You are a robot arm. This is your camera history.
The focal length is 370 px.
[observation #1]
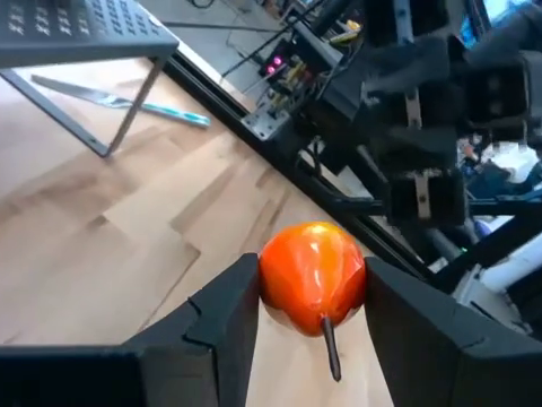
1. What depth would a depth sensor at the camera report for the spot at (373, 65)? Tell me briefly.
Around 260 mm.
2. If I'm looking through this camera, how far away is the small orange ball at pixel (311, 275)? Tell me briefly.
87 mm.
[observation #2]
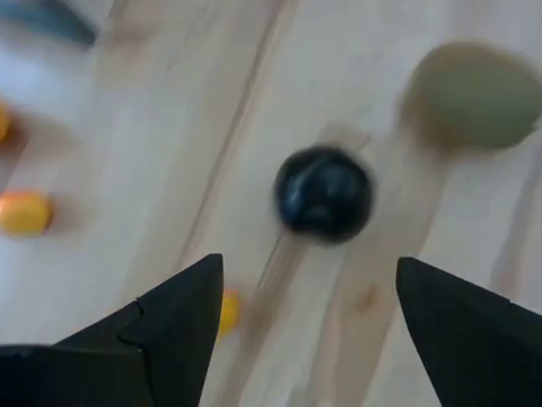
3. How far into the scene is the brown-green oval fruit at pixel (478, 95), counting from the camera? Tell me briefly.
Estimated at 185 mm.
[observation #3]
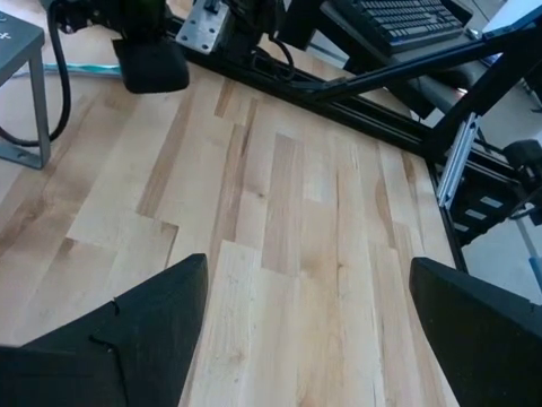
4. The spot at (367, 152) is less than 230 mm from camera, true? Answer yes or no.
No.
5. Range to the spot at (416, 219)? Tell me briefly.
I'd estimate 514 mm.
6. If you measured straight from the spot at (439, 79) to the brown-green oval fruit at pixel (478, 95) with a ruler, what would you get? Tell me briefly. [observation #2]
It's about 21 mm.
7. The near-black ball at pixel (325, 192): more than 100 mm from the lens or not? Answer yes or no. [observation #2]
Yes.
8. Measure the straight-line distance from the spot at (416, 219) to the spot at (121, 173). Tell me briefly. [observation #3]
About 388 mm.
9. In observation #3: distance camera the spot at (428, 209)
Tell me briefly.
Estimated at 540 mm.
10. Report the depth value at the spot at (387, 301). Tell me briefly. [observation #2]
The spot at (387, 301) sits about 226 mm away.
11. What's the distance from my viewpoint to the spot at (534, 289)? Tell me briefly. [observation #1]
It's 3737 mm away.
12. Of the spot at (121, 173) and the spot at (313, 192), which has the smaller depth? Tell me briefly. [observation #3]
The spot at (121, 173) is closest.
